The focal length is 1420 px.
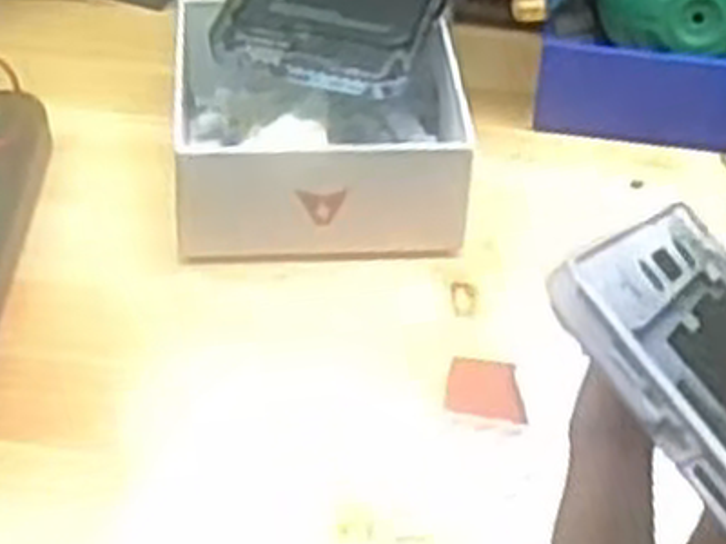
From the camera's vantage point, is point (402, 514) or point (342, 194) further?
point (342, 194)

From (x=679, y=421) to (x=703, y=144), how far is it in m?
0.386

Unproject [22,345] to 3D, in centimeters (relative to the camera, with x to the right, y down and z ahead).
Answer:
(-11.1, 2.4, 46.2)

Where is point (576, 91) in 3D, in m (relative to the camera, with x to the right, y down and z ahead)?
(0.080, -0.068, 0.539)

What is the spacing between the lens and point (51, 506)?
0.417 m

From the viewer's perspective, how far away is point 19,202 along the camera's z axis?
1.620 feet

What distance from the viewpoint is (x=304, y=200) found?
18.86 inches

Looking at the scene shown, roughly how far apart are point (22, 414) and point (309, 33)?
0.172m

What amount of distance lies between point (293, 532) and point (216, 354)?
0.082m

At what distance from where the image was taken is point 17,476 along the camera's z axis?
42.5 centimetres

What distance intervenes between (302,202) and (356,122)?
6.5cm

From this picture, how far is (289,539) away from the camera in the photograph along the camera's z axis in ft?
1.307

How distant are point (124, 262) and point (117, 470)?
0.306 ft

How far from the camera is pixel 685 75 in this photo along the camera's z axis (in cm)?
53.0

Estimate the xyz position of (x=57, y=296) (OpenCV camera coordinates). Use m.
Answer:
(-0.104, 0.008, 0.480)

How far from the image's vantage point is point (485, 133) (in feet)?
1.787

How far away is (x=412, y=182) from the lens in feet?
1.569

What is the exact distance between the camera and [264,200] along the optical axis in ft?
1.568

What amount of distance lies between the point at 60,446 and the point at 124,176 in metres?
0.129
